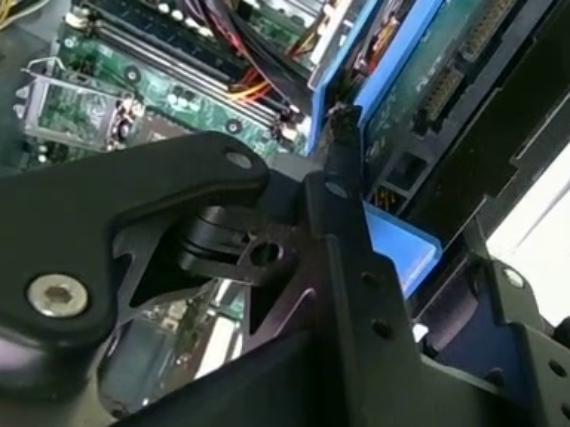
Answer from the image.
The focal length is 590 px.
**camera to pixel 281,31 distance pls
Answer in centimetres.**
~37.9 cm.

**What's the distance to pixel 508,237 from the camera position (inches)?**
~17.6 in.

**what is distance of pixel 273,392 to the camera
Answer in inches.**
~2.8 in.

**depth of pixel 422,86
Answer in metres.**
~0.123 m.

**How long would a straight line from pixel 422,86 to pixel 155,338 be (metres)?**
~0.383 m.

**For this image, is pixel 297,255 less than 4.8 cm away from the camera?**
No.

